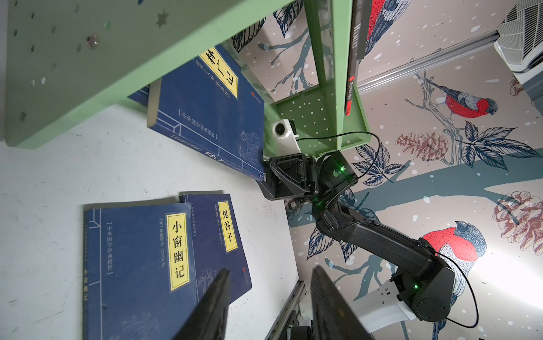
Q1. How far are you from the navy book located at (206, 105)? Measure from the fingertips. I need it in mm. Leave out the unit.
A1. 169

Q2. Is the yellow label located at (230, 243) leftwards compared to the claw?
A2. Yes

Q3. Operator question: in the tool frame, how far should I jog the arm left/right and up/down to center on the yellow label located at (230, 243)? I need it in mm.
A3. left: 76 / down: 212

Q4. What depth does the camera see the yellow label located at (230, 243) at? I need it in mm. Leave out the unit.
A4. 379

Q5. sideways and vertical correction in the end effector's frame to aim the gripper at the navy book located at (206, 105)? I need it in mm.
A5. left: 66 / up: 50

